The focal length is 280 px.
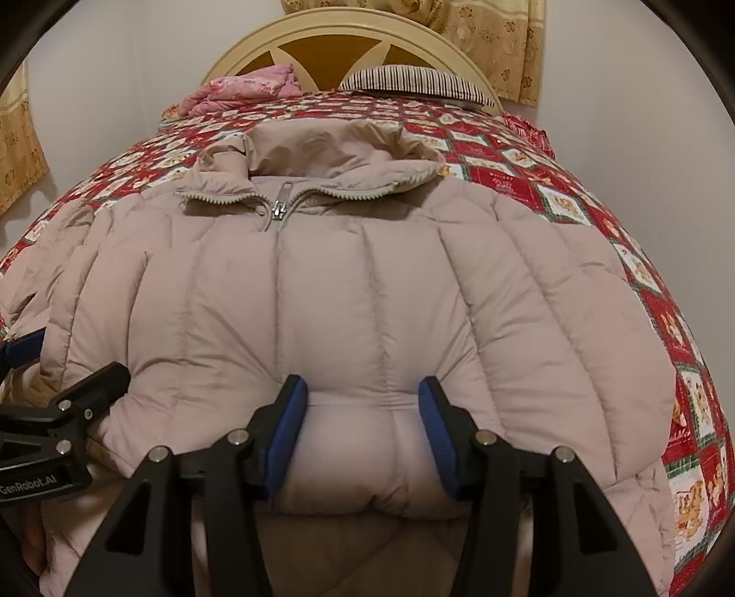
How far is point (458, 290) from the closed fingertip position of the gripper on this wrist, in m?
0.068

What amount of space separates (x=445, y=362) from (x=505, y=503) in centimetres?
6.7

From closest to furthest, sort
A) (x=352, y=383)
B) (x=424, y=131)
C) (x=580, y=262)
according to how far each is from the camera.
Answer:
1. (x=352, y=383)
2. (x=580, y=262)
3. (x=424, y=131)

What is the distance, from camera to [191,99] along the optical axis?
33.73 inches

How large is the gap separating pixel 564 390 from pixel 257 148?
0.312m

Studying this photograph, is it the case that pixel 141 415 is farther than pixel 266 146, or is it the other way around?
pixel 266 146

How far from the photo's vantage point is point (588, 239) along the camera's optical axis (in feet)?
0.477

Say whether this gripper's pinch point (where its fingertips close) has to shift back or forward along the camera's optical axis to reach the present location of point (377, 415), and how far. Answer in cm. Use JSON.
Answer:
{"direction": "back", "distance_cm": 3.3}

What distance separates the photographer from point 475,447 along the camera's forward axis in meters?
0.068

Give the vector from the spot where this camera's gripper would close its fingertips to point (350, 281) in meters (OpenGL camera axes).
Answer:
(-0.005, 0.052, -0.002)

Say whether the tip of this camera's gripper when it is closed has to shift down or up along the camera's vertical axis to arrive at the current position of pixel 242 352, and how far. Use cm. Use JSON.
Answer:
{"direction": "up", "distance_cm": 2.1}

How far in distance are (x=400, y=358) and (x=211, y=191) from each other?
195 millimetres

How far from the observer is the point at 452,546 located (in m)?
0.075

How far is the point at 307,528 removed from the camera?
79 mm

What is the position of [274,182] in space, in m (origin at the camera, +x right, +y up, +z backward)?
(-0.073, 0.115, -0.217)

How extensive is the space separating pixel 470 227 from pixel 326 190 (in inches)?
4.01

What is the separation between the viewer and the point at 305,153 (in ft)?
0.787

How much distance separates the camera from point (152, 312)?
11.9cm

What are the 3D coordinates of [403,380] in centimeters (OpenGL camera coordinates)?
(1.7, -2.6, -10.7)

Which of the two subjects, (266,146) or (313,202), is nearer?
(313,202)

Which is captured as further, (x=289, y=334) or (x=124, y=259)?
(x=124, y=259)

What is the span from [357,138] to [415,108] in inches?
28.15

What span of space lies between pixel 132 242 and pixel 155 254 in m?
0.049

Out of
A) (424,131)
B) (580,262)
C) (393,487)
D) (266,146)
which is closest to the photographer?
(393,487)

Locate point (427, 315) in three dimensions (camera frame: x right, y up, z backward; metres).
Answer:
(0.031, 0.000, -0.124)

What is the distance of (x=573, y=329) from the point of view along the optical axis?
0.370 ft

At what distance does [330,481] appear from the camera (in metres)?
0.079
